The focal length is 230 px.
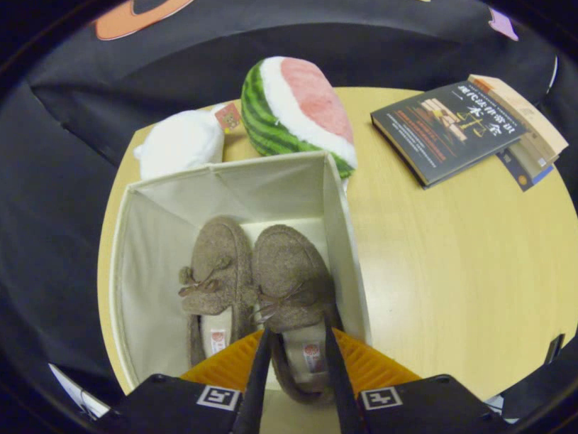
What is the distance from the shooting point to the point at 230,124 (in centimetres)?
34.0

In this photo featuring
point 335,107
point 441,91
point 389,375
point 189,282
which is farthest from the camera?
point 441,91

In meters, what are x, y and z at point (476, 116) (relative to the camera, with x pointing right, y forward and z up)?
(0.330, 0.265, 0.222)

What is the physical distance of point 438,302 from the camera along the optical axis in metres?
0.252

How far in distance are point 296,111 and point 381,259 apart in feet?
0.806

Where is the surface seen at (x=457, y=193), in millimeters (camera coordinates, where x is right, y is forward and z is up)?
(285, 311, 53)

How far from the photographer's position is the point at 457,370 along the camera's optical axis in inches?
7.70

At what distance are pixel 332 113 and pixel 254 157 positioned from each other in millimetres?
166

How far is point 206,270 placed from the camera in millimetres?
233

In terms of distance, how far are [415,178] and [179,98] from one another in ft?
2.034

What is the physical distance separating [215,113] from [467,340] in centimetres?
56.6

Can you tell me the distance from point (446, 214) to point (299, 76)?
0.329m

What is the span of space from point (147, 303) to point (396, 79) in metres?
0.768

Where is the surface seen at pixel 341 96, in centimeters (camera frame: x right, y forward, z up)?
(10.7, 42.7, 30.5)

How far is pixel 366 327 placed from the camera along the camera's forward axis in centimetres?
11.5

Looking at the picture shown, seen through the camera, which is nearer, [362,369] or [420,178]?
[362,369]

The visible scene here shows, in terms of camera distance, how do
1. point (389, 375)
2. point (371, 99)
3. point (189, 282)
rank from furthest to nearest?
point (371, 99)
point (189, 282)
point (389, 375)

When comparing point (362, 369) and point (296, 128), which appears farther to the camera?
point (296, 128)

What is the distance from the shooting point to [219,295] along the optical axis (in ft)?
0.689

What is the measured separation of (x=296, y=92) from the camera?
9.98 inches

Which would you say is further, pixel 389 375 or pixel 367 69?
pixel 367 69

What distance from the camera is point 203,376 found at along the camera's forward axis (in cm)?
7.4

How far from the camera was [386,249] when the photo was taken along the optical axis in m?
0.294
